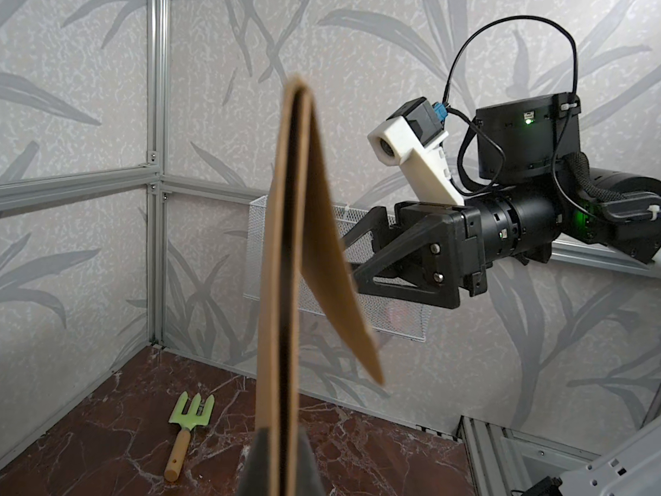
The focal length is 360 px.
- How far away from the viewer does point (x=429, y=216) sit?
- approximately 11.6 inches
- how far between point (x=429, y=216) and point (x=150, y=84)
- approximately 27.2 inches
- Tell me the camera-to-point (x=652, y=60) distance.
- approximately 24.4 inches
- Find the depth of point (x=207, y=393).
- approximately 28.5 inches
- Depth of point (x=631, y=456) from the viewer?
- approximately 17.6 inches
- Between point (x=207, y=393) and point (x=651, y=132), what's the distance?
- approximately 34.5 inches
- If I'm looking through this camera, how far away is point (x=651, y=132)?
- approximately 25.4 inches
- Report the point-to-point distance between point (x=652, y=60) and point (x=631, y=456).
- approximately 21.0 inches
